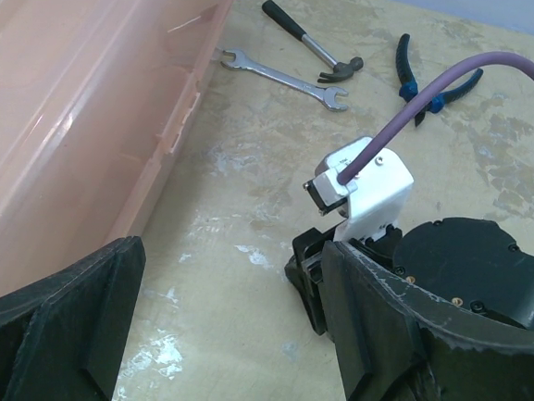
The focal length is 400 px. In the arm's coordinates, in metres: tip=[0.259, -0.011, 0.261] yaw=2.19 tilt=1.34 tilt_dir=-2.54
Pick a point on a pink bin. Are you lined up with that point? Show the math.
Pink bin: at (35, 63)
Going straight down, the gripper lands at: (222, 337)
Offset right in the image ~ -0.116 m
Offset up in the image ~ 0.121 m
Image right, in the arm's axes = (cos(yaw), sin(yaw)) = (cos(2.19), sin(2.19)) = (-0.580, 0.814)
Image up, in the arm's axes = (-sin(yaw), cos(yaw)) = (-0.814, -0.580)
Move = offset right * image right + offset up * image up = -0.116 * (-0.580, 0.814) + 0.121 * (-0.814, -0.580) = (-0.031, -0.165) m
Goal = tip + move = (0.259, -0.011) + (-0.031, -0.165) = (0.228, -0.176) m
Length of the move = sqrt((-0.031)**2 + (-0.165)**2) = 0.168 m
Lined up (within 0.02 m)? 0.168 >= 0.02, so no
